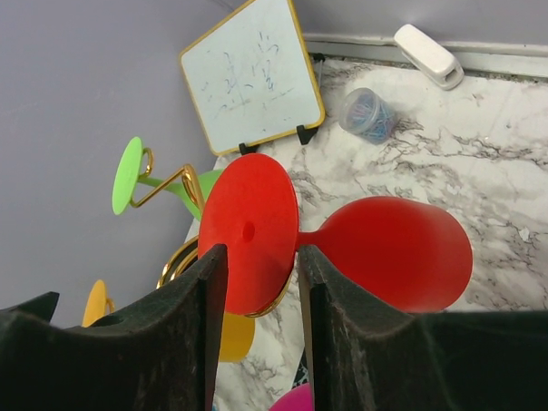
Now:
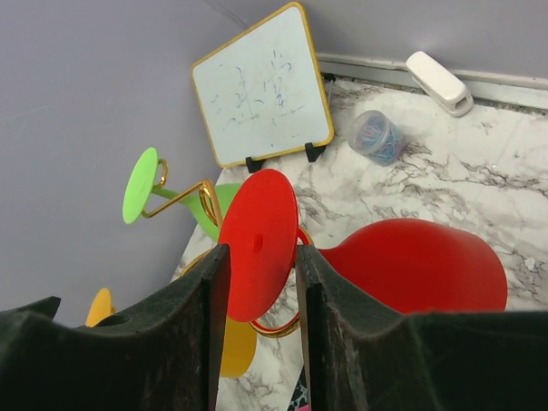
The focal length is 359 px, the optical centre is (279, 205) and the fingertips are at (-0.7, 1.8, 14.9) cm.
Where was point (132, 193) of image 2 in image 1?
[119, 184]
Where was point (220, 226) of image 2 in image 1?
[202, 209]
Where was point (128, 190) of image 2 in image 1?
[116, 181]
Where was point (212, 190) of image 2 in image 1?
[193, 174]
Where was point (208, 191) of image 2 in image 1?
[189, 176]
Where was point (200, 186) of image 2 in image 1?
[183, 172]
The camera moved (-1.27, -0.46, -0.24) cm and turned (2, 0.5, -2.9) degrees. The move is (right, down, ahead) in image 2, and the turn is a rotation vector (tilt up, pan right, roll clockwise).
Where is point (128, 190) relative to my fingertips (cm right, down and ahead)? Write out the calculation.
Same point in image 1: (116, 181)
Lens distortion: small
Corrected for the turn = (116, 181) rotated by (-2, -0.5, 2.9) degrees = (114, 185)
Disparity in x = 114 - 128 = -14 px
Pixels from centre = 114 - 279 = -165 px
Depth = (focal length * move right - pixels from centre * move ahead) / disparity = (359 * (-1.27) - (-165) * (-0.24)) / (-14) = (-455.93 - 39.6) / (-14) = -495.53 / (-14) = 35.4 cm
Right of the camera ~ -15.0 cm
Down from the camera ~ -1.6 cm
From the fingertips = (right, down, depth) - fingertips = (-15.0, -1.6, 35.4) - (-0.7, 1.8, 14.9) = (-14.3, -3.4, 20.5) cm
Would closing now pinch that exact spot? no
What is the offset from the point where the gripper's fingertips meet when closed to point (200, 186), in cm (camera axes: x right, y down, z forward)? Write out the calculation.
Same point in image 1: (183, 172)
Lens distortion: small
Corrected for the turn = (183, 172) rotated by (-2, -0.5, 2.9) degrees = (181, 180)
Disparity in x = 181 - 200 = -19 px
Pixels from centre = 181 - 279 = -98 px
Depth = (focal length * move right - pixels from centre * move ahead) / disparity = (359 * (-1.27) - (-98) * (-0.24)) / (-19) = (-455.93 - 23.52) / (-19) = -479.45 / (-19) = 25.2 cm
Right of the camera = (x - centre x) * depth / focal length = (200 - 279) * 25.2 / 359 = -5.5 cm
Down from the camera = (y - centre y) * depth / focal length = (186 - 205) * 25.2 / 359 = -1.3 cm
From the fingertips = (right, down, depth) - fingertips = (-5.5, -1.3, 25.2) - (-0.7, 1.8, 14.9) = (-4.8, -3.1, 10.3) cm
Would closing now pinch that exact spot? no
